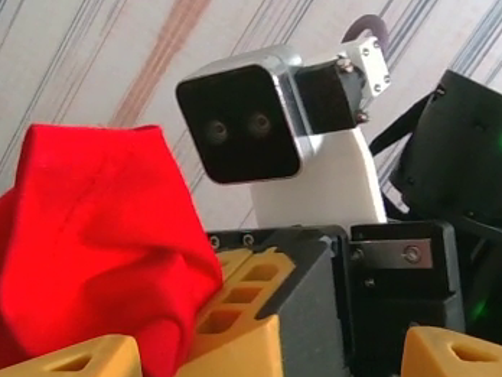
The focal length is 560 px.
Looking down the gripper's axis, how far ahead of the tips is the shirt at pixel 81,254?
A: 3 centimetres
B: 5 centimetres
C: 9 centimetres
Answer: A
